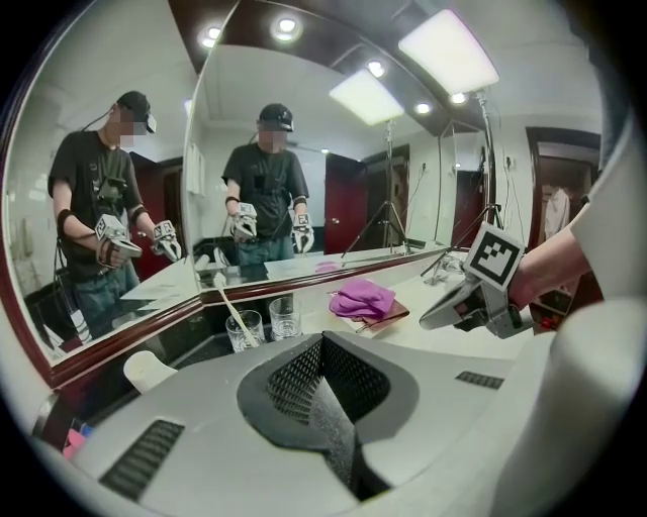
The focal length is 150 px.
What depth would a depth sensor at the camera report for the spot at pixel <187, 231>?
1) 16.6 cm
2) 26.5 cm
=> 2
quick check: the spot at pixel <264, 262> or the spot at pixel <412, 262> closer to cam?
1) the spot at pixel <412, 262>
2) the spot at pixel <264, 262>
=> 1
Can you tell how far the spot at pixel <303, 371> is from the camera?
1) 2.2 cm
2) 4.9 cm
3) 7.3 cm
4) 3.3 cm
=> 3
